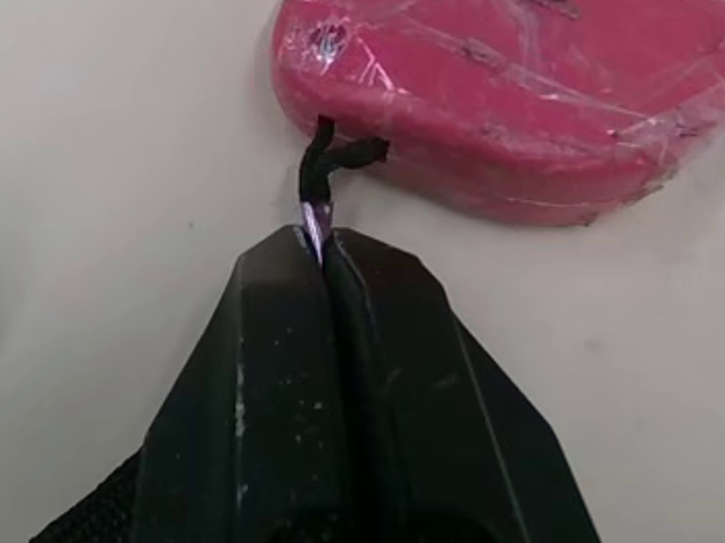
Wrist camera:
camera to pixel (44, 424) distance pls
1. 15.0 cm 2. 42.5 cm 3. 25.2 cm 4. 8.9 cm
4.
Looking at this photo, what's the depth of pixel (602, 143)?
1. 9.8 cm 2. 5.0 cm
1.
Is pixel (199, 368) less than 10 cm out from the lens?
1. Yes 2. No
1.
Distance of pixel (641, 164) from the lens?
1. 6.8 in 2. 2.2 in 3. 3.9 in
3.
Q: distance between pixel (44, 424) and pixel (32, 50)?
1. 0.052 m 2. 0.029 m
1.
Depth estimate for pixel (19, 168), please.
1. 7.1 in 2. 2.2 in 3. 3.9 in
3.
